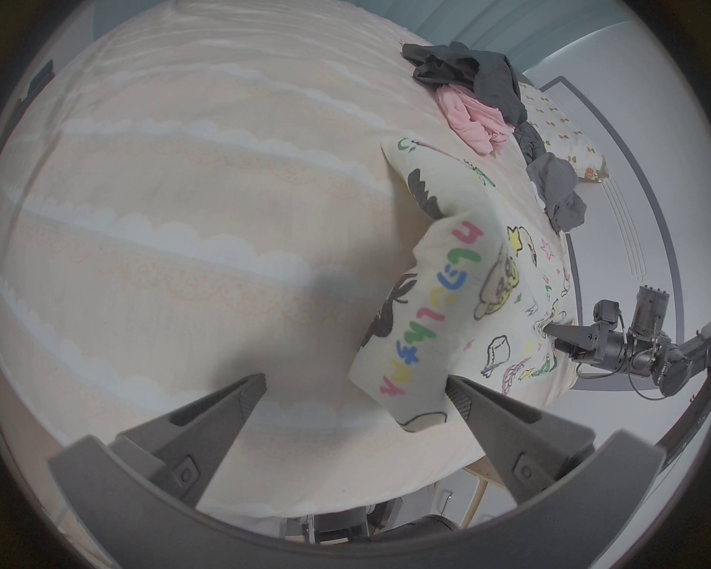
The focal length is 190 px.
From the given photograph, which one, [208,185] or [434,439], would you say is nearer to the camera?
[208,185]

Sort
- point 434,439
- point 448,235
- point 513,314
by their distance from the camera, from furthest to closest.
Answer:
1. point 434,439
2. point 513,314
3. point 448,235

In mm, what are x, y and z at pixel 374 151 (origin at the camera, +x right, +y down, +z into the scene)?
(16, -106, 133)

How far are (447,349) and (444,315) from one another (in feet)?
0.06

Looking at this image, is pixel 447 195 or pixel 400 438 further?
pixel 400 438

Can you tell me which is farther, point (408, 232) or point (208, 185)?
point (408, 232)

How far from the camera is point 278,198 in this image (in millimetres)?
98

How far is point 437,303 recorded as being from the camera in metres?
0.07

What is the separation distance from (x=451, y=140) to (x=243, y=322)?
0.29 m

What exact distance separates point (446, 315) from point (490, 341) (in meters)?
0.05

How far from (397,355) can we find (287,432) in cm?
7.1

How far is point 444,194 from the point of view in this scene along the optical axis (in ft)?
0.25

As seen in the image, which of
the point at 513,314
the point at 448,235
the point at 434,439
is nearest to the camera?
the point at 448,235

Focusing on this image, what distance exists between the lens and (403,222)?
132mm

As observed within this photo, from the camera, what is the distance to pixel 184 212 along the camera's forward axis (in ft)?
0.25

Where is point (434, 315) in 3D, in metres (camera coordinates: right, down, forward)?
(0.031, 0.012, 0.072)

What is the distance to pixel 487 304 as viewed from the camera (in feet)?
0.23

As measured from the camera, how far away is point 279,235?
0.10m

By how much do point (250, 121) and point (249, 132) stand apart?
0.01 metres

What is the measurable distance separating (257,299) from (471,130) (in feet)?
1.07

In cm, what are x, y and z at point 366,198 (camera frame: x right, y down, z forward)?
(0.8, -5.8, 12.2)

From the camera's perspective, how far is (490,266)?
6.6 cm

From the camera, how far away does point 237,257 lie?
0.09m
